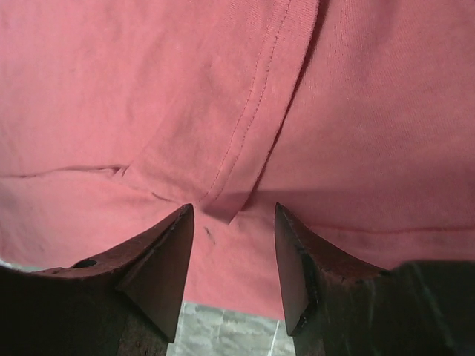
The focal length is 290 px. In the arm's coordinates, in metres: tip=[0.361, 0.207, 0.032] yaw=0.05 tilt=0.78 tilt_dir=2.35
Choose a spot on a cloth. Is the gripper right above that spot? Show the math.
Cloth: pixel (327, 109)
Spot straight below the gripper: (252, 200)
Offset right in the picture ≈ 0.039 m
Offset up in the picture ≈ 0.052 m
Picture right, in the arm's axes = (cos(yaw), sin(yaw)) = (cos(0.05), sin(0.05)) = (0.999, 0.050)
Picture up, in the arm's axes = (-sin(yaw), cos(yaw)) = (-0.050, 0.999)
Move = offset right × picture right + offset up × picture up = 0.039 × (0.999, 0.050) + 0.052 × (-0.050, 0.999) = (0.036, 0.054) m
New position = tip + move = (0.361, 0.207) + (0.036, 0.054) = (0.397, 0.261) m
Length of the move = √(0.036² + 0.054²) = 0.065 m
Lined up (within 0.02 m)? 0.065 ≥ 0.02, so no
